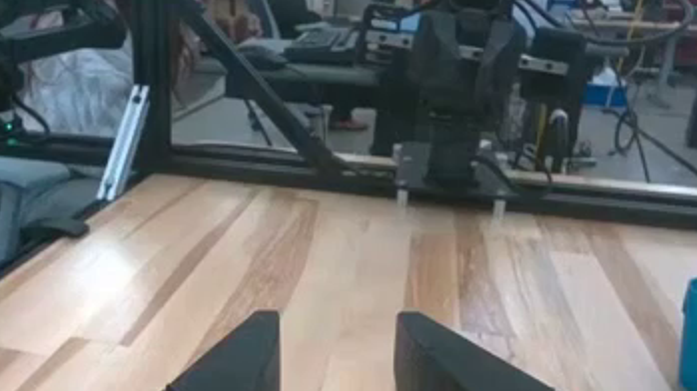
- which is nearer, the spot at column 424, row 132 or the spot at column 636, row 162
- the spot at column 424, row 132
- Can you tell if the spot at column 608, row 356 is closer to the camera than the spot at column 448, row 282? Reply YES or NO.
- YES
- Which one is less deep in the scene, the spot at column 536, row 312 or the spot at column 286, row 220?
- the spot at column 536, row 312
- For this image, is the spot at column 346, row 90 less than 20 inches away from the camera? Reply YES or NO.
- NO
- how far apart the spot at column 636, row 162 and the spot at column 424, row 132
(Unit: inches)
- 127.0 inches
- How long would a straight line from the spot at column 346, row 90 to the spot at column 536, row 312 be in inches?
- 30.3 inches
